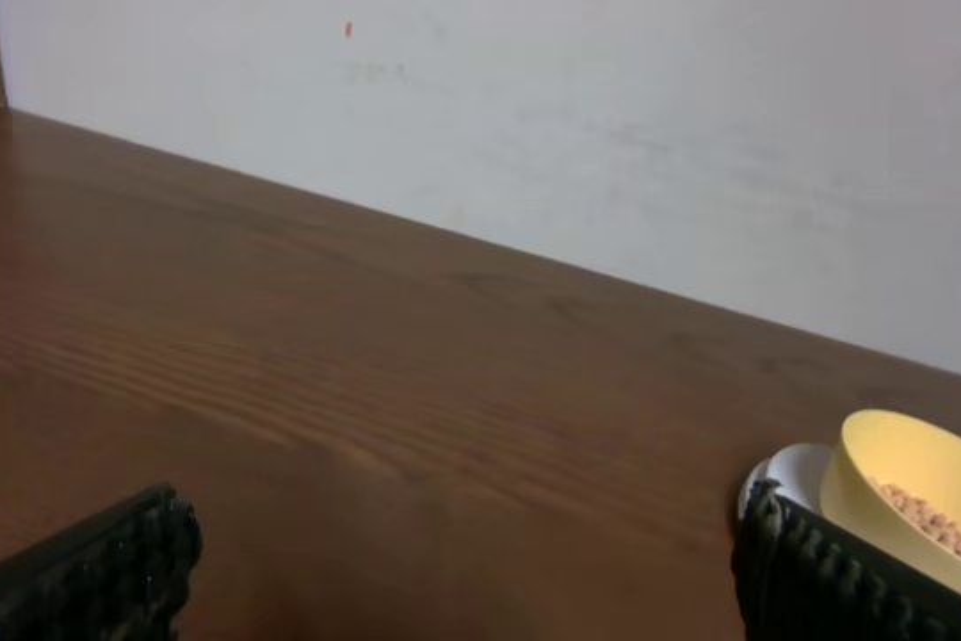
### How far are the fingers' ends from the bowl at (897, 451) in centimetres? Just the number.
34.9

